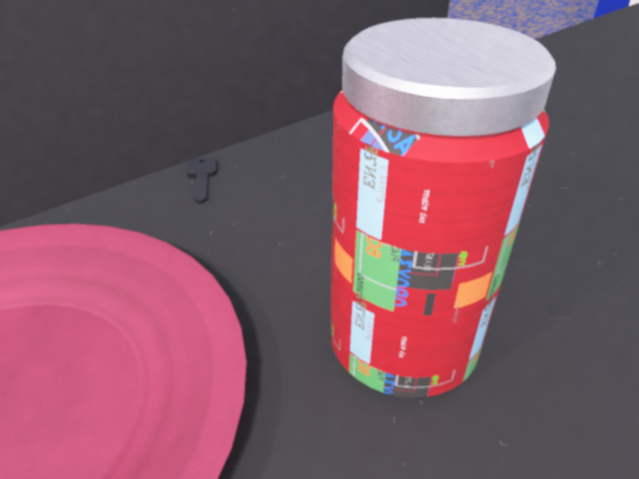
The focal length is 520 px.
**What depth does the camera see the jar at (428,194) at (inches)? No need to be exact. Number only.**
6

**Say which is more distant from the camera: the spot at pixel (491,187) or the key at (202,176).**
key at (202,176)

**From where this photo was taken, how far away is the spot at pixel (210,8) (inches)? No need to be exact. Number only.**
27

